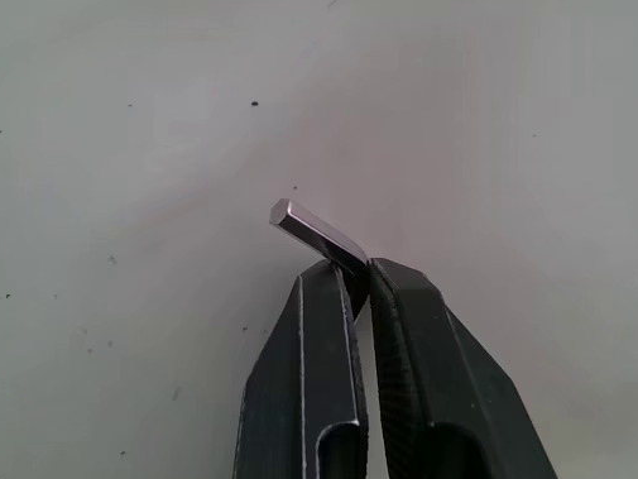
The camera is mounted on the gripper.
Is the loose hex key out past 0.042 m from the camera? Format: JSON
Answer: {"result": true}
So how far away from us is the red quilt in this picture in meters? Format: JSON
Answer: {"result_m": null}
